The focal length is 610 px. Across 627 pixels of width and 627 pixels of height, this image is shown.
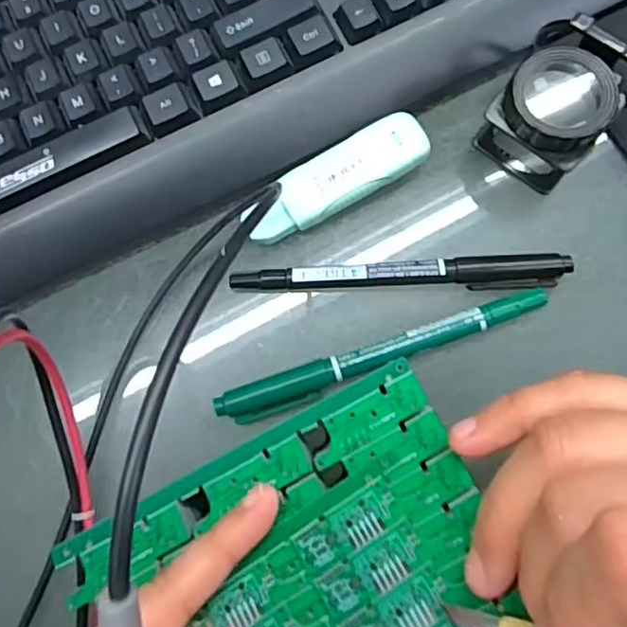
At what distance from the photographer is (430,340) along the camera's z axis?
26.1 centimetres

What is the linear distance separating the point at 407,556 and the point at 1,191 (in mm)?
206

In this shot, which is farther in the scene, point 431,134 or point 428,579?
point 431,134

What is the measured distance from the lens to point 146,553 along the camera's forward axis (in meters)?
0.22

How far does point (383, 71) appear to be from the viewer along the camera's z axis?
267mm

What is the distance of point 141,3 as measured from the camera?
253 mm

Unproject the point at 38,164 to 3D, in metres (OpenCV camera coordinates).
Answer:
(-0.120, -0.066, 0.252)

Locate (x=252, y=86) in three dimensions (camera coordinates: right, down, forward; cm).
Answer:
(-2.8, -10.3, 25.8)

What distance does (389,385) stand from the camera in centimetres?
21.9

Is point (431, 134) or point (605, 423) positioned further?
point (431, 134)

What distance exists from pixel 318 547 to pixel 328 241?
0.12m

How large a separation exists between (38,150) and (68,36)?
0.06 metres

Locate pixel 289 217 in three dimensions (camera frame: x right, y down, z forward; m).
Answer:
(-0.011, -0.045, 0.264)

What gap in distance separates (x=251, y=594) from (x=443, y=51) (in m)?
0.23

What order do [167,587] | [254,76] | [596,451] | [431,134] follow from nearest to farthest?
1. [596,451]
2. [167,587]
3. [254,76]
4. [431,134]

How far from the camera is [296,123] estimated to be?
271 mm

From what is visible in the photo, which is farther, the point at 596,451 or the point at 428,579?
the point at 428,579

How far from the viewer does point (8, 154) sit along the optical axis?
10.01 inches

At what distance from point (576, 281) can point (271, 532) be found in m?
0.16

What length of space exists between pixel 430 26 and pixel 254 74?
8.6 centimetres

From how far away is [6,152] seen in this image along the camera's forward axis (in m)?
0.25

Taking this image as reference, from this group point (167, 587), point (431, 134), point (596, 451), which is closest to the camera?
point (596, 451)

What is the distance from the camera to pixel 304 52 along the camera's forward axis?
254 mm
